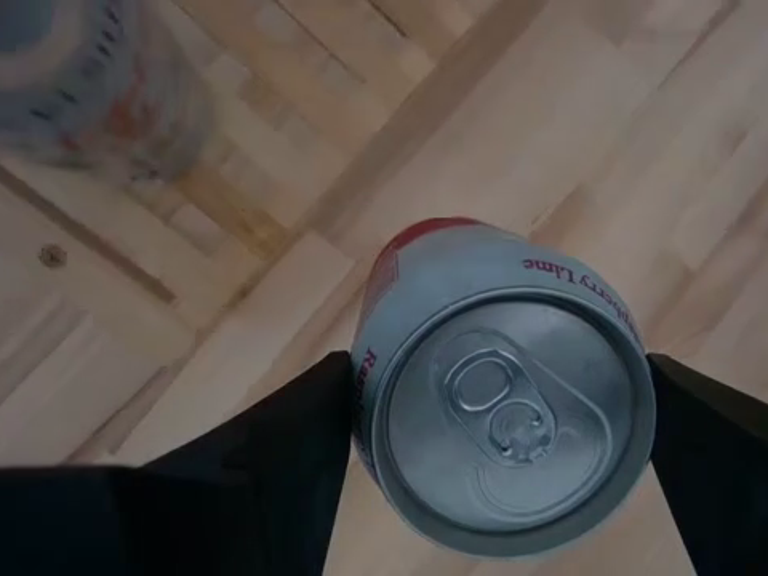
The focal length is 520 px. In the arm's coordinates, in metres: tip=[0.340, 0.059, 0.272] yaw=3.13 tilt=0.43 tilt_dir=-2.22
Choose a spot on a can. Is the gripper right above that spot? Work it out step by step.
Can: pixel (506, 389)
Spot straight below the gripper: (502, 382)
Error right in the image: about -0.005 m
Error up in the image: about 0.002 m
Image right, in the arm's axes = (cos(yaw), sin(yaw)) = (cos(3.13), sin(3.13)) = (-1.000, 0.012)
Image up, in the arm's axes = (-sin(yaw), cos(yaw)) = (-0.012, -1.000)
Move = error right * image right + error up * image up = -0.005 * (-1.000, 0.012) + 0.002 * (-0.012, -1.000) = (0.005, -0.002) m
New position = tip + move = (0.340, 0.059) + (0.005, -0.002) = (0.345, 0.057) m
Length of the move = sqrt(0.005^2 + (-0.002)^2) = 0.005 m
Lined up (within 0.02 m)? 0.005 < 0.02, so yes
